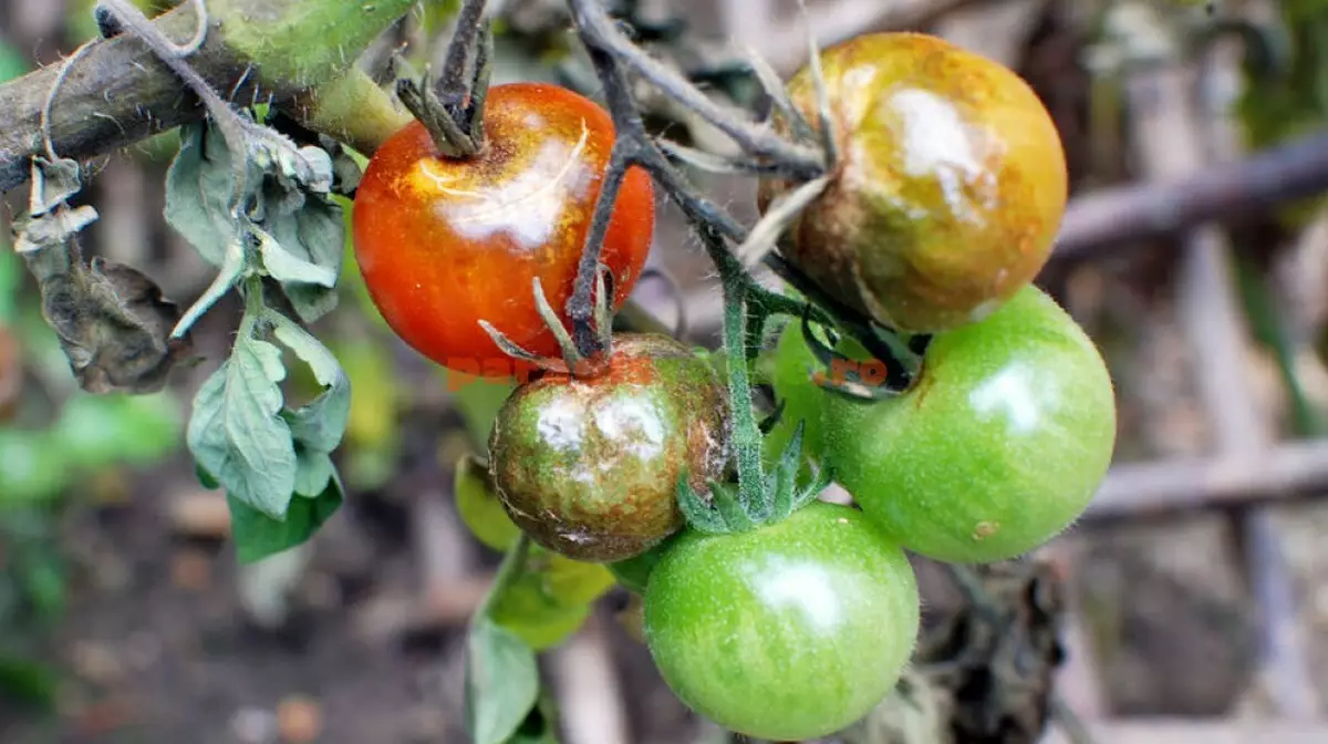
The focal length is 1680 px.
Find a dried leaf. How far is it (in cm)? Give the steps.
Position in the image: (109, 321)
Edges: (32, 252), (166, 378)
Size in pixels = √((166 − 32)² + (378 − 252)²) = 184 px
Real size ≈ 3.3 cm
Depth = focal length × real size ÷ size in pixels = 1680 × 3.3 ÷ 184 = 30.1 cm
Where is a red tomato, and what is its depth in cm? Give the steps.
Position in the image: (494, 226)
Edges: (380, 308), (611, 141)
Size in pixels = √((611 − 380)² + (308 − 141)²) = 285 px
Real size ≈ 4.6 cm
Depth = focal length × real size ÷ size in pixels = 1680 × 4.6 ÷ 285 = 27.1 cm
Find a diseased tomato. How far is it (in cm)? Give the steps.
Position in the image: (925, 182)
Edges: (910, 33), (944, 328)
Size in pixels = √((944 − 910)² + (328 − 33)²) = 297 px
Real size ≈ 4.3 cm
Depth = focal length × real size ÷ size in pixels = 1680 × 4.3 ÷ 297 = 24.3 cm
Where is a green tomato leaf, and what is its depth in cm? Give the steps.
Position in the image: (246, 427)
Edges: (237, 339), (255, 507)
Size in pixels = √((255 − 237)² + (507 − 339)²) = 169 px
Real size ≈ 2.9 cm
Depth = focal length × real size ÷ size in pixels = 1680 × 2.9 ÷ 169 = 28.8 cm
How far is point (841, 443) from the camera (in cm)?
28.5
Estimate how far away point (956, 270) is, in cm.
24.2
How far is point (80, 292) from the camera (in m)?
0.296
